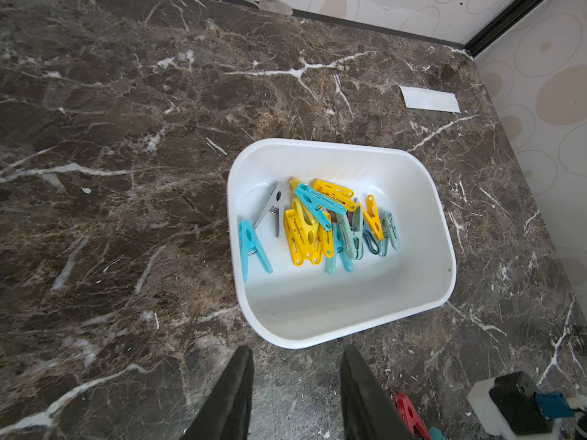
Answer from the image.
If the red clothespin located at x=406, y=408 is ranked as less distant from the camera than the white paper strip, is that ranking correct or wrong?
a: correct
b: wrong
Answer: a
Of the white paper strip and the red clothespin located at x=406, y=408, is the red clothespin located at x=406, y=408 the one that isn't nearer the camera?
a: no
b: yes
Answer: a
If a laser pointer's dot moved from the teal clothespin located at x=249, y=240 to the white paper strip on a screen displaying this picture, would it travel right or left?
a: left
b: right
Answer: b
From which side of the photo should a sideways-moving cover start so that the white paper strip stays visible longer than the teal clothespin located at x=249, y=240, left or right?
a: right
b: left
Answer: b
